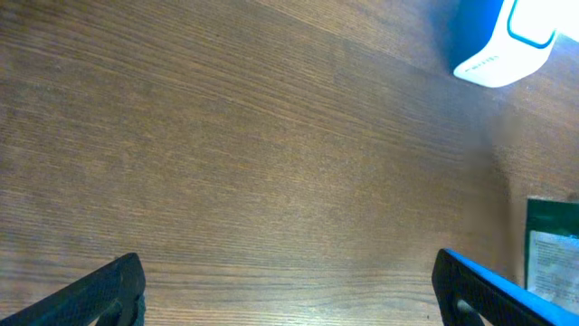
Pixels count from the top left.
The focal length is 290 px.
[request] Which way and how far, horizontally and vertically, to line the fingers up with the scanner seen at (511, 41)? (Unit: cm)
[reply] Correction is 23.5 centimetres right and 5.3 centimetres up.
[request] Along the approach axis only, how far from the fingertips to the scanner seen at (511, 41)? (Unit: cm)
[reply] Approximately 26.4 centimetres.
